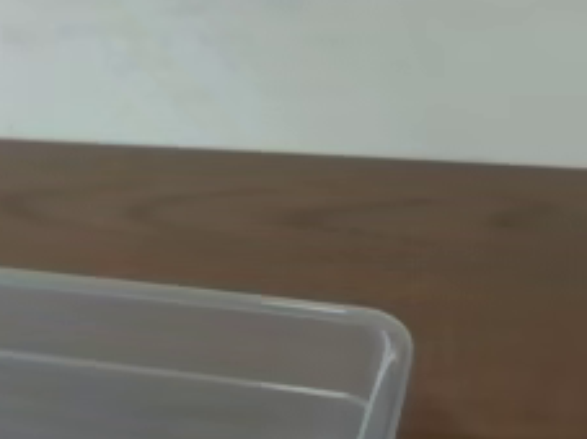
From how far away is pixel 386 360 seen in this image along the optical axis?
251 mm

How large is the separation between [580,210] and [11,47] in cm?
43.9

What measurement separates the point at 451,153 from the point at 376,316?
374 mm

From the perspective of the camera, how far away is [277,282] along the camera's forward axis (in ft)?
1.58

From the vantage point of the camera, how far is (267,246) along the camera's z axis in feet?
1.71

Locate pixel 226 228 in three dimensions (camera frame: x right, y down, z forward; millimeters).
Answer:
(-40, 7, 548)

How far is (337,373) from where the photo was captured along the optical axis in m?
0.27

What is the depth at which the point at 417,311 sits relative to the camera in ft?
1.47

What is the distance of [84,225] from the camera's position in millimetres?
567

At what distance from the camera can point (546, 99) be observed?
0.58 m

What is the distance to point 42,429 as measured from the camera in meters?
0.33

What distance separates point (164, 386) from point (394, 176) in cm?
33.5

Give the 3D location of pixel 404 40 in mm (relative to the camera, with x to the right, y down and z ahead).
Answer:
(80, -125, 590)

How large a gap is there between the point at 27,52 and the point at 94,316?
1.419ft

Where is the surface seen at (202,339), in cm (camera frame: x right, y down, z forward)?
(-2.9, 4.1, 28.6)

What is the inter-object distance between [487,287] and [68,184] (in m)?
0.32

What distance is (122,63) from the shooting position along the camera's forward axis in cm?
65.9

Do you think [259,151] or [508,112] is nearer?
[508,112]

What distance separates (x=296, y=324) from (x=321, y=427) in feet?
0.14
